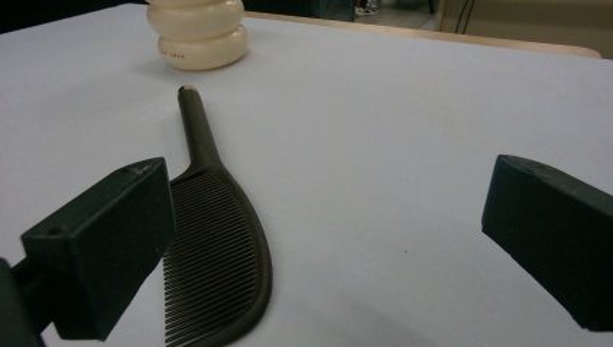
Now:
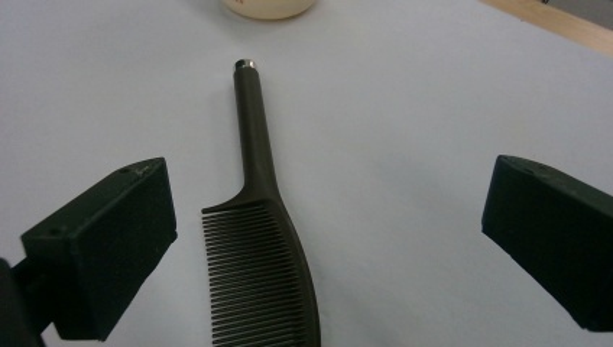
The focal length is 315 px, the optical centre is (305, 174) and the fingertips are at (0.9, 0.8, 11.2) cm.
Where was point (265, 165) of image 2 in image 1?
[208, 147]
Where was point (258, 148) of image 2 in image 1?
[200, 137]
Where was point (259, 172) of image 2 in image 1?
[201, 151]
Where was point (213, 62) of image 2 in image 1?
[160, 101]
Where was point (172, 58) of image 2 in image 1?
[125, 104]
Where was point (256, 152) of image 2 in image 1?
[199, 139]
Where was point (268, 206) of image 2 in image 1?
[213, 172]
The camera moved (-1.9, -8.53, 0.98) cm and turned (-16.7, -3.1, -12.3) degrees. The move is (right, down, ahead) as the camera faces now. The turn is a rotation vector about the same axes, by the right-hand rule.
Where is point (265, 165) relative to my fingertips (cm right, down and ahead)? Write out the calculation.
Same point in image 1: (208, 147)
Lens distortion: small
With the camera's turn undone = (208, 147) rotated by (16.7, 3.1, 12.3) degrees = (238, 31)
Parallax in y = 31 − 165 = -134 px
Pixels from centre = 31 − 174 = -143 px
Depth = (focal length × move down − pixels from centre × move ahead) ÷ parallax = (315 × (-8.53) − (-143) × 0.98) ÷ (-134) = (-2686.95 − (-140.14)) ÷ (-134) = -2546.81 ÷ (-134) = 19.0 cm
Right of the camera = (x − centre x) × depth ÷ focal length = (265 − 305) × 19.0 ÷ 315 = -2.4 cm
Down from the camera = (y − centre y) × depth ÷ focal length = (165 − 174) × 19.0 ÷ 315 = -0.5 cm
Offset = (right, down, depth) − fingertips = (-2.4, -0.5, 19.0) − (0.9, 0.8, 11.2) = (-3.3, -1.3, 7.8) cm
Is that point where the fingertips would close? no
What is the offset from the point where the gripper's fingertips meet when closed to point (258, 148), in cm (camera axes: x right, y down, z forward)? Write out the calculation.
Same point in image 1: (200, 137)
Lens distortion: small
With the camera's turn undone = (200, 137) rotated by (16.7, 3.1, 12.3) degrees = (231, 18)
Parallax in y = 18 − 148 = -130 px
Pixels from centre = 18 − 174 = -156 px
Depth = (focal length × move down − pixels from centre × move ahead) ÷ parallax = (315 × (-8.53) − (-156) × 0.98) ÷ (-130) = (-2686.95 − (-152.88)) ÷ (-130) = -2534.07 ÷ (-130) = 19.5 cm
Right of the camera = (x − centre x) × depth ÷ focal length = (258 − 305) × 19.5 ÷ 315 = -2.9 cm
Down from the camera = (y − centre y) × depth ÷ focal length = (148 − 174) × 19.5 ÷ 315 = -1.6 cm
Offset = (right, down, depth) − fingertips = (-2.9, -1.6, 19.5) − (0.9, 0.8, 11.2) = (-3.8, -2.4, 8.3) cm
Is that point where the fingertips would close? no
